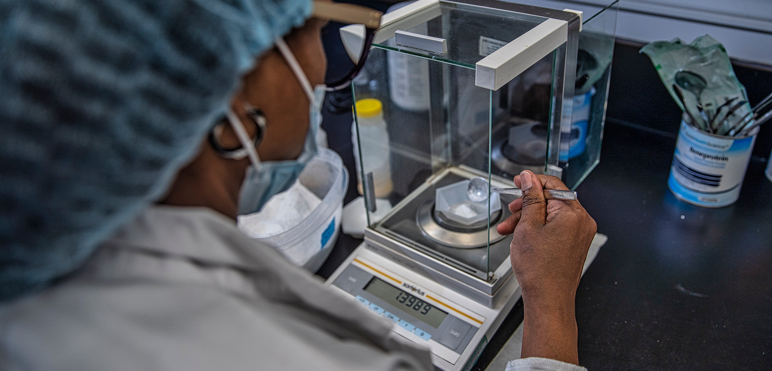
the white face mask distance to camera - 51.6 centimetres
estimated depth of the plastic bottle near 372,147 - 82.0 centimetres
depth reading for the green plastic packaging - 82.8 centimetres
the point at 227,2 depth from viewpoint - 40.6 centimetres
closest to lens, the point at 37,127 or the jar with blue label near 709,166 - the point at 37,127
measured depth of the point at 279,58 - 48.4 centimetres
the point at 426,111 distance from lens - 82.7 centimetres
